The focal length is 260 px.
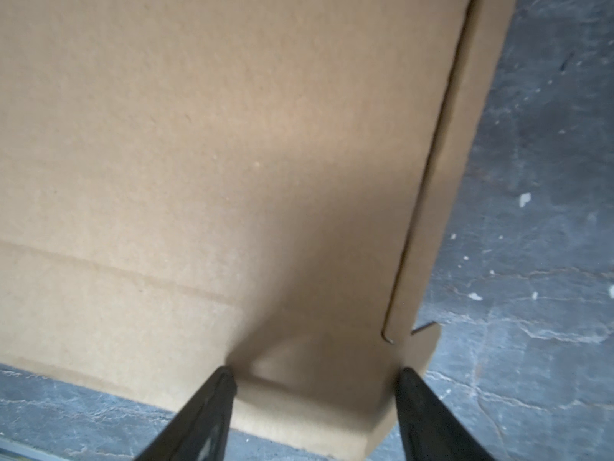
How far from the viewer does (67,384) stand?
0.625 ft

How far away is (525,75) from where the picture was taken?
0.331 ft

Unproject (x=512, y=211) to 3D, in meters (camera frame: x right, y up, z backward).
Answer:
(0.094, 0.008, -0.114)

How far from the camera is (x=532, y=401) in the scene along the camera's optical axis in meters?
0.133

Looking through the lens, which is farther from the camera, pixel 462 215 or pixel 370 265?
pixel 462 215

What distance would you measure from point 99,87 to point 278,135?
0.054 m

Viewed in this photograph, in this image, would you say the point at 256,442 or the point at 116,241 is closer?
the point at 116,241

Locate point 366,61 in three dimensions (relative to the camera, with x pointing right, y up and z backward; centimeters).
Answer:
(1.5, 4.0, -6.5)

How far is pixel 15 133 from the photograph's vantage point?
8.5cm

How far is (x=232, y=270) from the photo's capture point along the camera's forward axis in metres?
0.085

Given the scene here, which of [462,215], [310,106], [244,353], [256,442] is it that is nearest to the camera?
[310,106]

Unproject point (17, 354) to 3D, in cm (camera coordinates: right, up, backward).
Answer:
(-11.9, -4.8, -11.2)

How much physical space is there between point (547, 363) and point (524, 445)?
5.0 cm

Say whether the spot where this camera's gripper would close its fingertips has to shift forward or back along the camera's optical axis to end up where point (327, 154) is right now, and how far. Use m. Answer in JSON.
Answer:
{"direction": "back", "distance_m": 0.024}

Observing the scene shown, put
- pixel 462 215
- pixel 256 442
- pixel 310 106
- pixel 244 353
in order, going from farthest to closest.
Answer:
pixel 256 442 > pixel 462 215 > pixel 244 353 > pixel 310 106

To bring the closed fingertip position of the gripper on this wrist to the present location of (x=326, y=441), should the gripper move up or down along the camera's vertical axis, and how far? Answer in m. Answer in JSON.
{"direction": "down", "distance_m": 0.021}

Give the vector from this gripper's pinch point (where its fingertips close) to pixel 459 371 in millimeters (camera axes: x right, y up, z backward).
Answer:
(78, -20, -42)

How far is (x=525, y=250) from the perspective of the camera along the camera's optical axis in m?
0.116

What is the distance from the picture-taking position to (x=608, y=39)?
0.094 metres

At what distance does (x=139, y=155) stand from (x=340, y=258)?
0.067 metres

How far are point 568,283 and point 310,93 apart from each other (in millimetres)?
144

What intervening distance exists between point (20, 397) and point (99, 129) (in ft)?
0.803

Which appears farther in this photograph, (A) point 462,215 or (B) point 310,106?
(A) point 462,215

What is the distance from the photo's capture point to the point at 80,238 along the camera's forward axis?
0.297 feet

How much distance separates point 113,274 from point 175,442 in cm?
5.7

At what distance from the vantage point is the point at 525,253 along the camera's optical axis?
11.7 cm

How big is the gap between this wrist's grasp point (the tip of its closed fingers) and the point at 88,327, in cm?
8.8
